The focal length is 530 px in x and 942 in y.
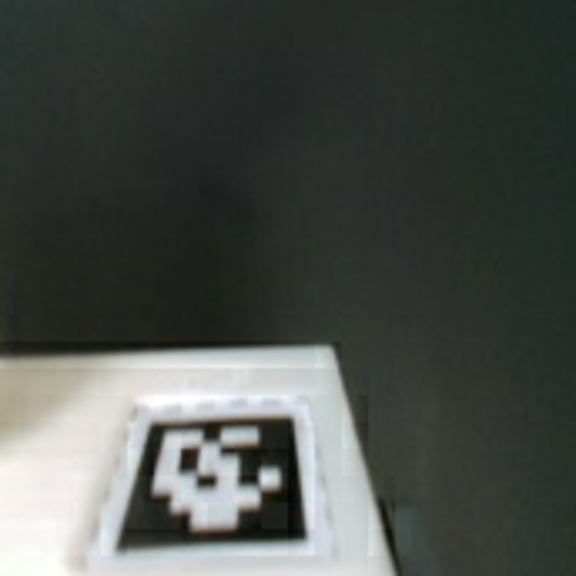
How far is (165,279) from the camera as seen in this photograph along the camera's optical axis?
5.07 inches

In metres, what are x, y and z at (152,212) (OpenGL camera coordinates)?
(-0.033, 0.010, -0.125)

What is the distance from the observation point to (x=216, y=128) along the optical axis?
0.123 meters

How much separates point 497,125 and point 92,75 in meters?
0.095

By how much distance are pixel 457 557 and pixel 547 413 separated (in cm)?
3.2

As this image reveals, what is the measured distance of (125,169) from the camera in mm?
123

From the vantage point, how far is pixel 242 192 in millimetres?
126

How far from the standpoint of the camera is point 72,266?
126mm

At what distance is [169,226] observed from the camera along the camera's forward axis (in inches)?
4.97

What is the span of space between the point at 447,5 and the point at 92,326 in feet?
0.311

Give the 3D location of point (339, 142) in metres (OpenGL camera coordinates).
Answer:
(0.012, 0.020, -0.126)

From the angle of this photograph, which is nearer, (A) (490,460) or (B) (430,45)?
(B) (430,45)

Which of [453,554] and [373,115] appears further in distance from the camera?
[453,554]

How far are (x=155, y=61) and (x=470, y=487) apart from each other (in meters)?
0.102

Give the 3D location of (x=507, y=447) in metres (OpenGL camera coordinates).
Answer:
(0.058, -0.024, -0.144)

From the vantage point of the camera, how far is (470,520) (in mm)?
148

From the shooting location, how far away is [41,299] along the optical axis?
0.417ft

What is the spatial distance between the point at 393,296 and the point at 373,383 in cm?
1.4

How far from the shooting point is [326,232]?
0.130 m

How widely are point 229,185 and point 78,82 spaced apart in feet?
0.121
